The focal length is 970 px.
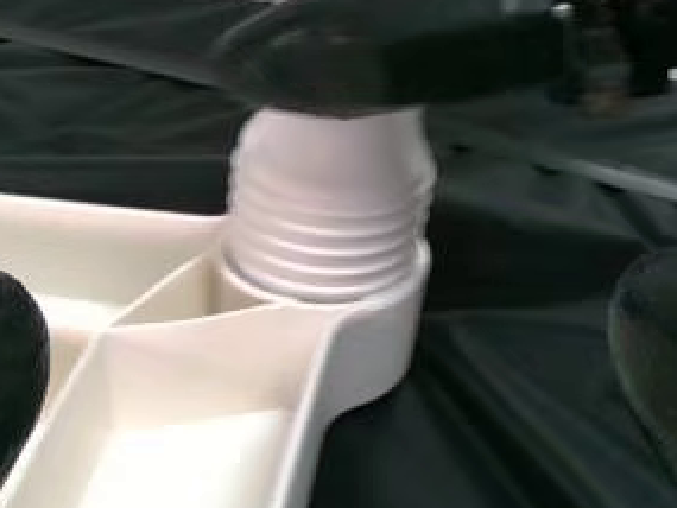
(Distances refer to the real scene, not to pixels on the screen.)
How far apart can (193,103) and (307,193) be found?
16.6 centimetres

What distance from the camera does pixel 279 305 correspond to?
23.7cm

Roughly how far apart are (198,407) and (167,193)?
110 millimetres

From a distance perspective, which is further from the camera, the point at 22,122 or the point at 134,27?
the point at 134,27

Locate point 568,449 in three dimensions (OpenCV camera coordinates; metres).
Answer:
(0.058, 0.050, 0.249)

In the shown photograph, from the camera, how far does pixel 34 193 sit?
1.042 feet

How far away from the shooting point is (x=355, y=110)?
0.20m

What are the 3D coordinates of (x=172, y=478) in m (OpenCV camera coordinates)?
(-0.039, 0.053, 0.221)

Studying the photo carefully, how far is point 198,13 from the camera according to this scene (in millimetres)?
471

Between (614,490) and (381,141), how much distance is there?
0.337 ft

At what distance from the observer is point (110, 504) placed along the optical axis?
0.21 metres

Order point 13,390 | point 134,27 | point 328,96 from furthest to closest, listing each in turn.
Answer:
point 134,27
point 328,96
point 13,390

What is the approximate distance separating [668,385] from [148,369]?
16.3cm

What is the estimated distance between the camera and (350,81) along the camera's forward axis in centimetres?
19.7

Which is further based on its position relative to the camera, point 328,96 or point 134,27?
point 134,27

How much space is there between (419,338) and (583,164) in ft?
0.43

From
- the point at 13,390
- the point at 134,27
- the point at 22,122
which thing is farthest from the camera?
the point at 134,27

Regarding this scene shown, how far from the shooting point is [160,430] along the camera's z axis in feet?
0.77

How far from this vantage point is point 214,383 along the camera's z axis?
0.24 m

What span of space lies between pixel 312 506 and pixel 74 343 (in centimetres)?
7.6

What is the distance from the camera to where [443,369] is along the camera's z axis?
0.882 feet

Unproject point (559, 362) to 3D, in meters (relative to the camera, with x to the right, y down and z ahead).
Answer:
(0.062, 0.030, 0.276)

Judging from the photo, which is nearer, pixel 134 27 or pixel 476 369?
pixel 476 369
